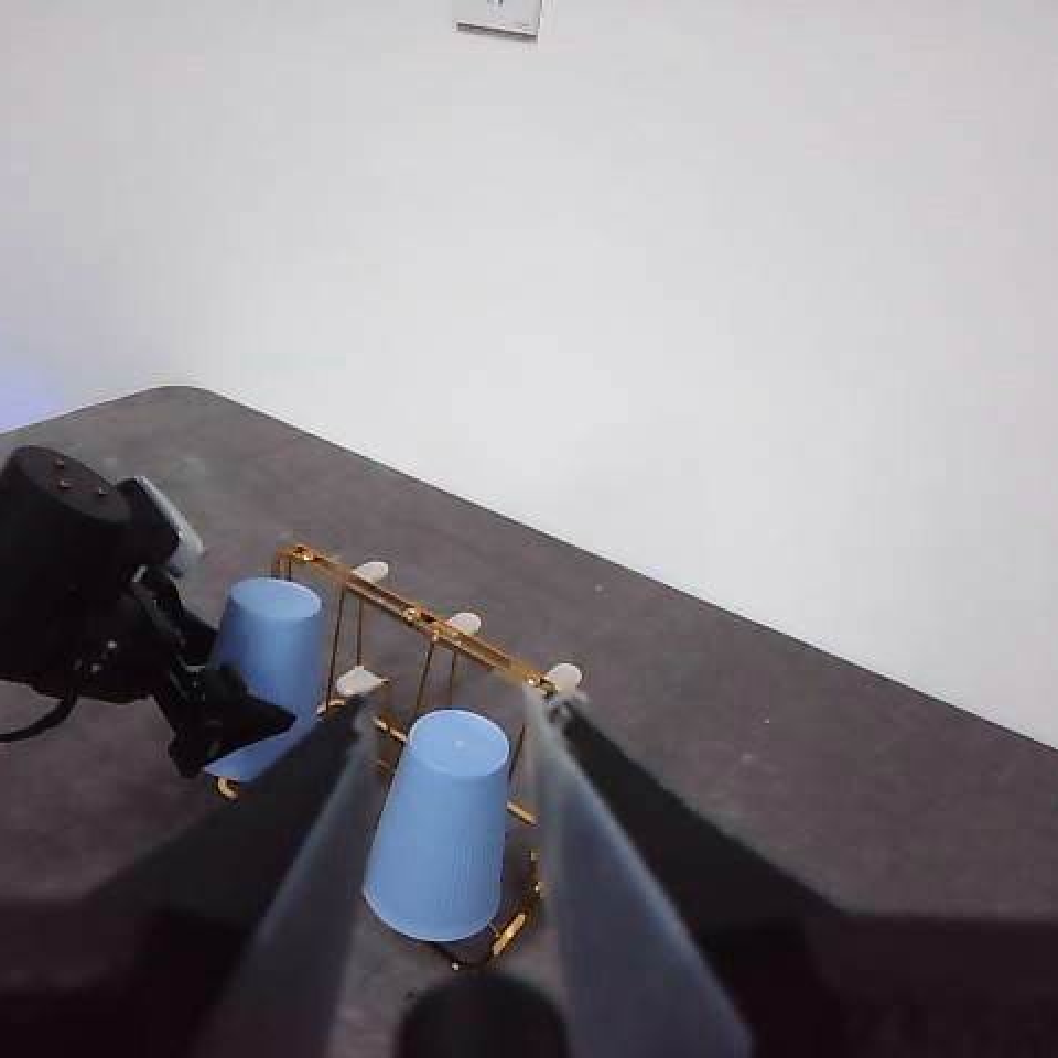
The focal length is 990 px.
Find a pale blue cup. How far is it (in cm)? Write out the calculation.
Pixel: (439, 838)
Endpoints: (427, 940), (447, 709)
Size in pixels = sqrt((447 - 427)^2 + (940 - 709)^2) = 232 px
True size: about 12.8 cm
Distance from the camera = focal length * true size / size in pixels = 990 * 12.8 / 232 = 54.6 cm
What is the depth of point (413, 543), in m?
0.994
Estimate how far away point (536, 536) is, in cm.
103.4
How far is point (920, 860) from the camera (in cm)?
70.8
